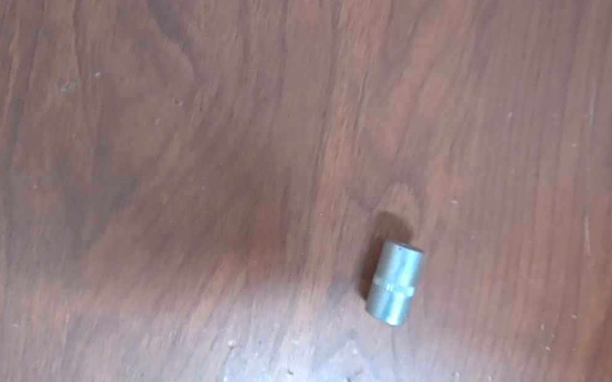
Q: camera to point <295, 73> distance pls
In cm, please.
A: 13.7 cm
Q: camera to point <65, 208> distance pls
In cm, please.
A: 13.0 cm
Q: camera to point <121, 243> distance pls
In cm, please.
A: 13.3 cm
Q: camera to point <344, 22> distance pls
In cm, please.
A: 13.8 cm
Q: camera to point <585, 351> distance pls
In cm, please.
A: 16.1 cm
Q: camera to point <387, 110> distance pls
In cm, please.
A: 14.2 cm
